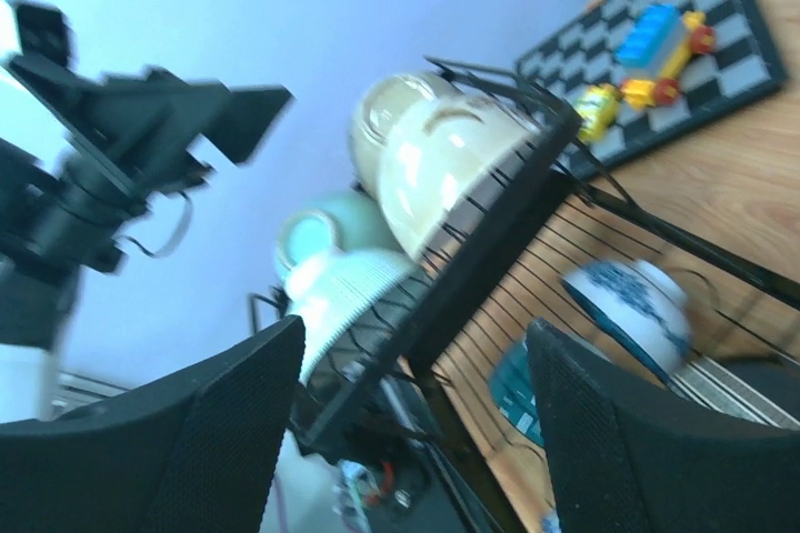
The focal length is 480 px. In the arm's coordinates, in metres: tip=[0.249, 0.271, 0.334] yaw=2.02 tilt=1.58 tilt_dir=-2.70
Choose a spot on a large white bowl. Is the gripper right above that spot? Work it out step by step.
Large white bowl: pixel (459, 136)
Going straight down, the gripper lands at: (751, 517)
Error right in the image ≈ -0.003 m
Error up in the image ≈ 0.142 m
Image right, in the arm's axes = (cos(yaw), sin(yaw)) = (cos(2.02), sin(2.02)) = (-0.434, 0.901)
Image up, in the arm's axes = (-sin(yaw), cos(yaw)) = (-0.901, -0.434)
Move = error right × image right + error up × image up = -0.003 × (-0.434, 0.901) + 0.142 × (-0.901, -0.434) = (-0.127, -0.064) m
Goal = tip + move = (0.249, 0.271) + (-0.127, -0.064) = (0.122, 0.207) m
Length of the move = √((-0.127)² + (-0.064)²) = 0.142 m
Lined up (within 0.02 m)? 0.142 ≥ 0.02, so no
